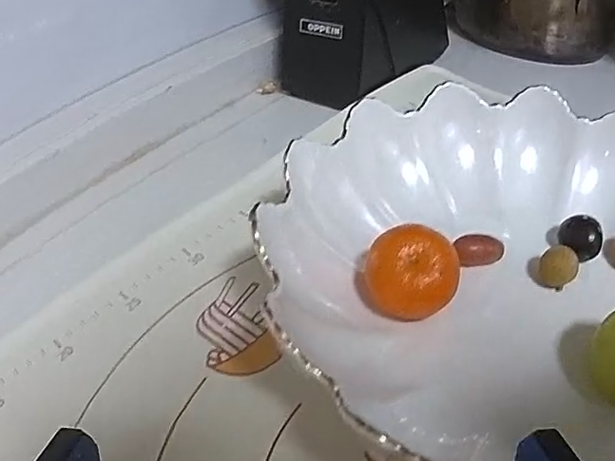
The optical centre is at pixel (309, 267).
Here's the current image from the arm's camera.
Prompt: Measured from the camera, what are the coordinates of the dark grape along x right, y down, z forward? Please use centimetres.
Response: (15.8, -2.4, 31.2)

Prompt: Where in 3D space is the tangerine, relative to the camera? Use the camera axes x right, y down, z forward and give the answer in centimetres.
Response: (5.0, -0.3, 27.8)

